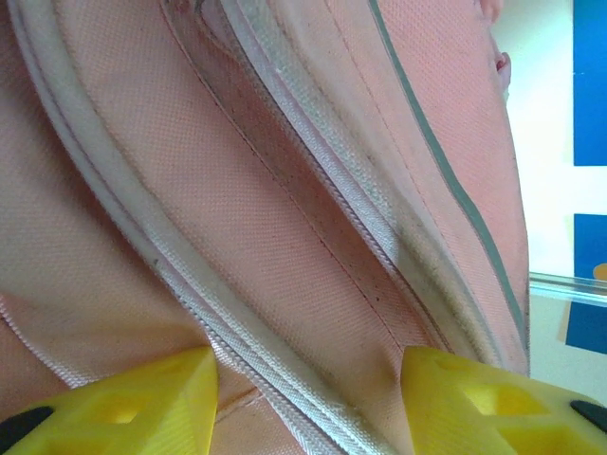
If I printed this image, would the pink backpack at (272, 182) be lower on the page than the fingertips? no
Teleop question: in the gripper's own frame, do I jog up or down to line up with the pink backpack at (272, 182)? up
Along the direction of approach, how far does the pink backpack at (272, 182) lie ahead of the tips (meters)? 0.016 m
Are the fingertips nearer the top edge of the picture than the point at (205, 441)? yes
